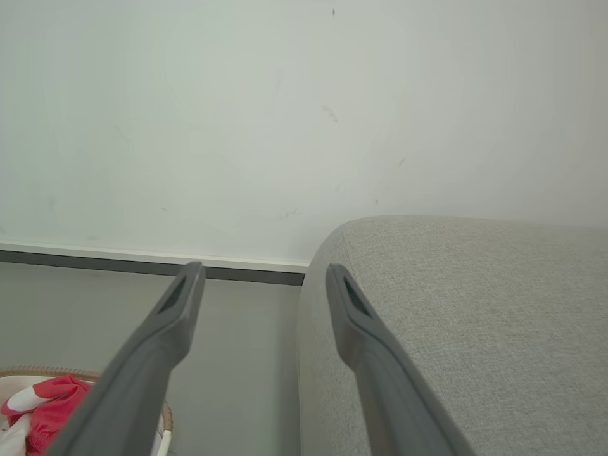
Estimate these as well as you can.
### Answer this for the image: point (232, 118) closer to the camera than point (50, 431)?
no

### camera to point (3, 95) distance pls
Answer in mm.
566

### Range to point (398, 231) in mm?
414

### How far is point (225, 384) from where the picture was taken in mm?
552

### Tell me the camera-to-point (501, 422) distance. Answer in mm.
200

